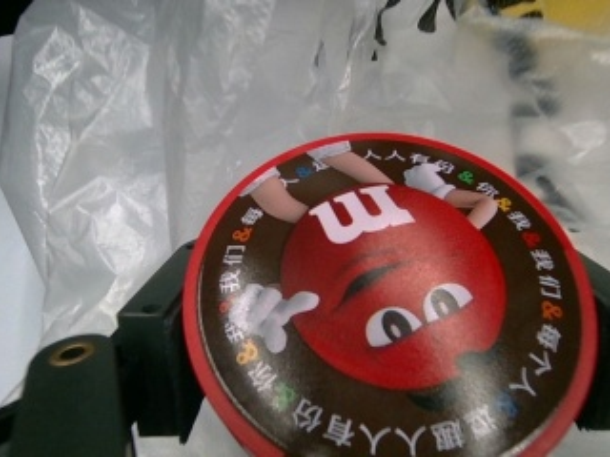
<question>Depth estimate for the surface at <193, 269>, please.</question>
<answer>Around 7.2 centimeters.</answer>
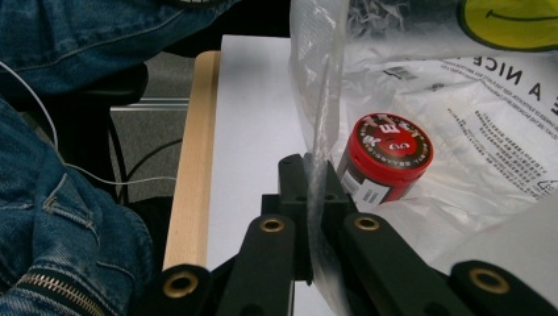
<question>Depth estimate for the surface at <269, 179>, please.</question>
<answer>Around 28.6 centimeters.</answer>
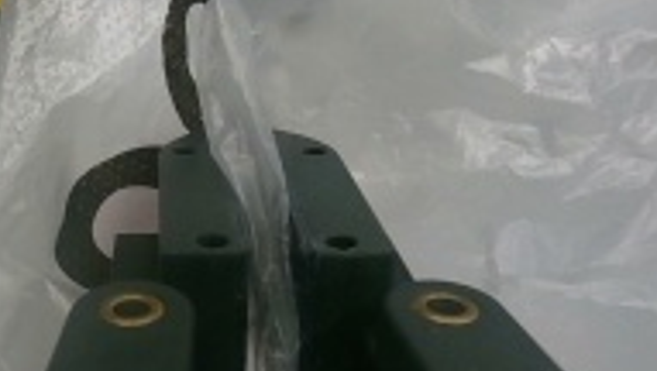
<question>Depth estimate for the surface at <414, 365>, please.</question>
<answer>Around 7.2 centimeters.</answer>
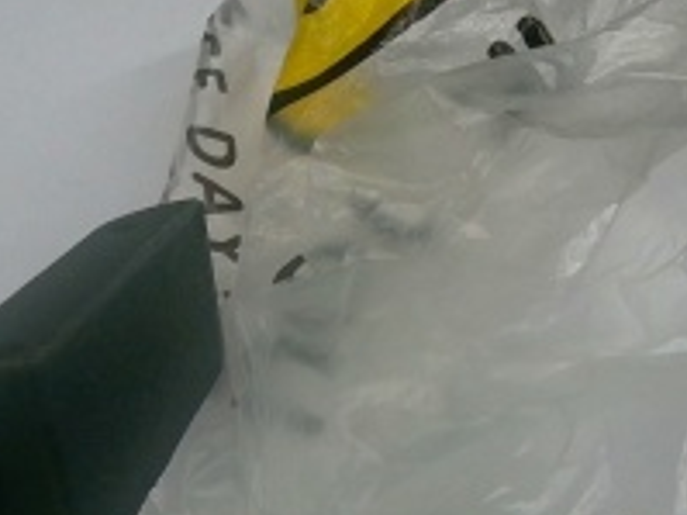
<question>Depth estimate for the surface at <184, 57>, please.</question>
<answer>Around 31.8 centimeters.</answer>
